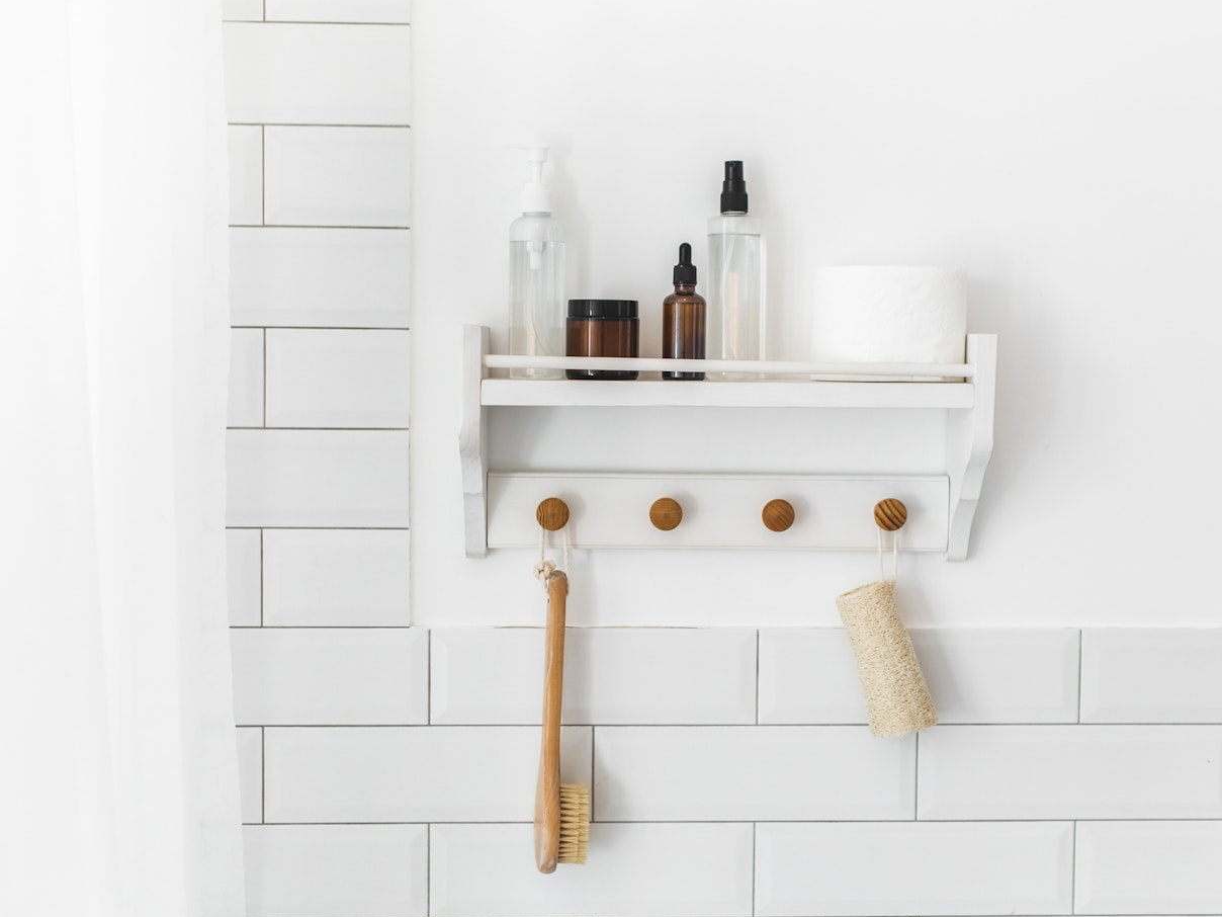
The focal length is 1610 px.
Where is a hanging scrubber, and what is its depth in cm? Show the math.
Pixel: (884, 647)
Endpoints: (876, 507), (896, 734)
Span in pixels = √((896 − 876)² + (734 − 507)²) = 228 px
Physical span ≈ 17.2 cm
Depth = focal length × physical span / span in pixels = 1610 × 17.2 / 228 = 121.5 cm
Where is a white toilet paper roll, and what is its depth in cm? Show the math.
Pixel: (889, 318)
Endpoints: (813, 316), (965, 318)
Span in pixels = √((965 − 813)² + (318 − 316)²) = 152 px
Physical span ≈ 11.0 cm
Depth = focal length × physical span / span in pixels = 1610 × 11.0 / 152 = 116.5 cm
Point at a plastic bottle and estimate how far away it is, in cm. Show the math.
Pixel: (536, 275)
Endpoints: (536, 147), (536, 378)
Span in pixels = 378 − 147 = 231 px
Physical span ≈ 17.1 cm
Depth = focal length × physical span / span in pixels = 1610 × 17.1 / 231 = 119.2 cm
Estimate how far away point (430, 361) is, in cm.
123.0
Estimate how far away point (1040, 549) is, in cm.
126.7
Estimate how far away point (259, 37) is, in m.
1.197
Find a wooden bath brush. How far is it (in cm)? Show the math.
Pixel: (549, 786)
Endpoints: (549, 498), (555, 868)
Span in pixels = √((555 − 549)² + (868 − 498)²) = 370 px
Physical span ≈ 27.7 cm
Depth = focal length × physical span / span in pixels = 1610 × 27.7 / 370 = 120.5 cm
